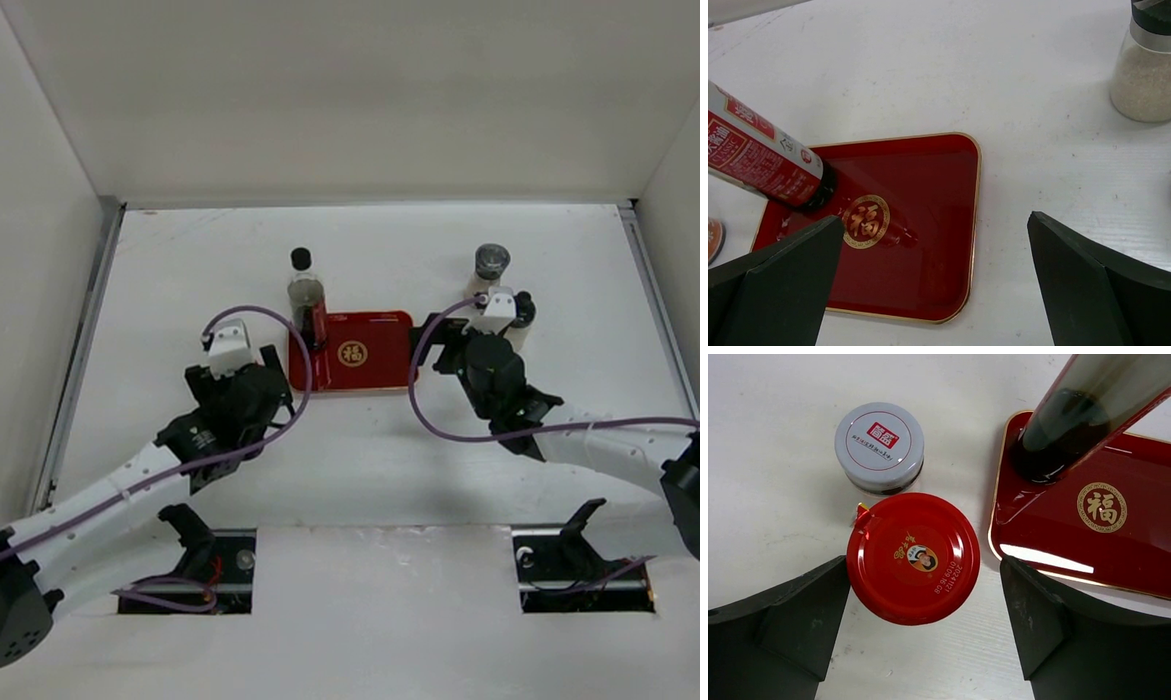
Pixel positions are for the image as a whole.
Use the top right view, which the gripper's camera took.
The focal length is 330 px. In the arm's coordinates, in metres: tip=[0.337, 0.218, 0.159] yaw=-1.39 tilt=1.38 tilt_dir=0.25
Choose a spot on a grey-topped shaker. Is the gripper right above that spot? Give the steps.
Grey-topped shaker: pixel (1162, 50)
Spot straight below the gripper: (1000, 279)
Offset right in the picture ≈ 0.136 m
Offset up in the picture ≈ 0.119 m
Picture right, in the arm's axes = (cos(yaw), sin(yaw)) = (cos(-1.39), sin(-1.39)) = (0.180, -0.984)
Picture up, in the arm's axes = (-sin(yaw), cos(yaw)) = (0.984, 0.180)
Move = offset right × picture right + offset up × picture up = 0.136 × (0.180, -0.984) + 0.119 × (0.984, 0.180) = (0.142, -0.112) m
Target = tip + move = (0.337, 0.218) + (0.142, -0.112) = (0.479, 0.106) m
Distance to move = √(0.142² + (-0.112)²) = 0.181 m
Lined up (within 0.02 m)? 0.181 ≥ 0.02, so no
